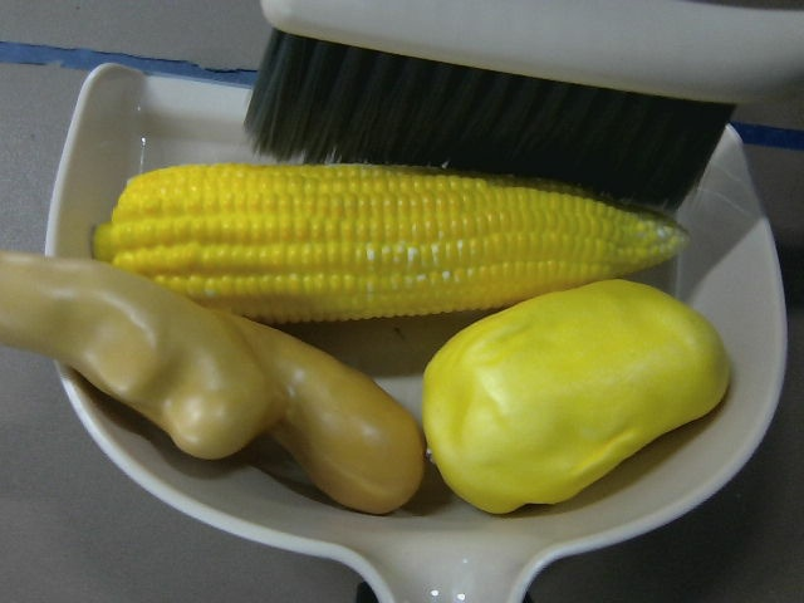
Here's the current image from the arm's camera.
What's the distance from my viewpoint to the corn in inches? Return JSON. -> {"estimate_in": 6.6}
Does the corn stretch wider than 0.9 inches? Return JSON. -> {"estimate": true}
How long is the corn, measured along its longest visible side in inches? Return JSON. -> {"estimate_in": 7.3}
